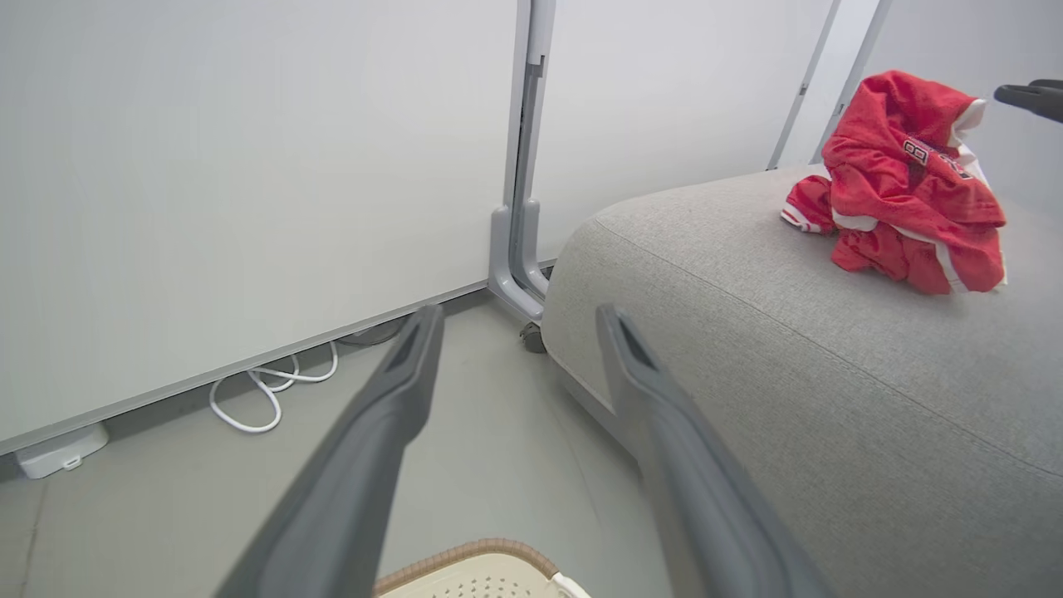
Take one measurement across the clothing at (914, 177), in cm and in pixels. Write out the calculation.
Real span ~ 17.8 cm
Edge pixels: (884, 274), (943, 85)
Span in pixels = sqrt((943 - 884)**2 + (274 - 85)**2) = 198 px
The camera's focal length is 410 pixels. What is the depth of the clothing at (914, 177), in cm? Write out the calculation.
Depth = focal length * real span / span in pixels = 410 * 17.8 / 198 = 36.9 cm
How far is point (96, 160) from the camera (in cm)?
40.2
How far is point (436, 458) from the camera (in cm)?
59.3
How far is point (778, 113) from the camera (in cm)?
128.0
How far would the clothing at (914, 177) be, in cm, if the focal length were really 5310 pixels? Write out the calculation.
Depth = focal length * real span / span in pixels = 5310 * 17.8 / 198 = 477.4 cm
